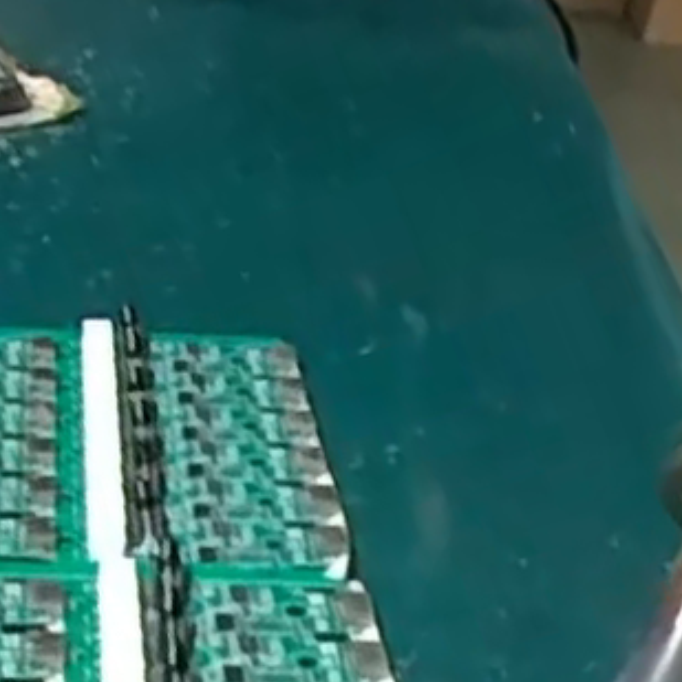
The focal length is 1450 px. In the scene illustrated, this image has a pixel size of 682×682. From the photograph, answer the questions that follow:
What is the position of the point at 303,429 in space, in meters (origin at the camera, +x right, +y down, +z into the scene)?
(-0.009, 0.022, 0.356)

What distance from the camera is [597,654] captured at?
0.301 m

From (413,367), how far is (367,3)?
313mm

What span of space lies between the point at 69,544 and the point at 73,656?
0.037m

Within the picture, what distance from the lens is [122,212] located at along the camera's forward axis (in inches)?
18.11

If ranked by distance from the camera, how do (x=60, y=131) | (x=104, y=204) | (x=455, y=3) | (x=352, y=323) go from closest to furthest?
1. (x=352, y=323)
2. (x=104, y=204)
3. (x=60, y=131)
4. (x=455, y=3)

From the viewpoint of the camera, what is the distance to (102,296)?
1.352 ft

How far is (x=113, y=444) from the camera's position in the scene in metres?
0.332

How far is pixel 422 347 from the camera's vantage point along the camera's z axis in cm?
40.9

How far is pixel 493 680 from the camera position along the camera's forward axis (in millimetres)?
292

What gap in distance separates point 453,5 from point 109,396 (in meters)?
0.382

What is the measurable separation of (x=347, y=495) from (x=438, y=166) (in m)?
0.229

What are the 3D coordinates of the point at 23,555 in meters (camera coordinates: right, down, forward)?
(-0.067, 0.045, 0.300)

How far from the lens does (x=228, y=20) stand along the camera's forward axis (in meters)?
0.629

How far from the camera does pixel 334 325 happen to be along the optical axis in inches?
16.12

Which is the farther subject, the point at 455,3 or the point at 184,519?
the point at 455,3

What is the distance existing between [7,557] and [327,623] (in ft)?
0.226

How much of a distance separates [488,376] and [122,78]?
0.735 feet

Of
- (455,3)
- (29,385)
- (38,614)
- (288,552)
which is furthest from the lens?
(455,3)

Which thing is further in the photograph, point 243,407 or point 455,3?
point 455,3

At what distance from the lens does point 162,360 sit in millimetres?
375

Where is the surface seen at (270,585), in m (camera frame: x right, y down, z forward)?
(-0.015, 0.052, 0.304)

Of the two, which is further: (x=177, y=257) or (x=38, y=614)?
(x=177, y=257)
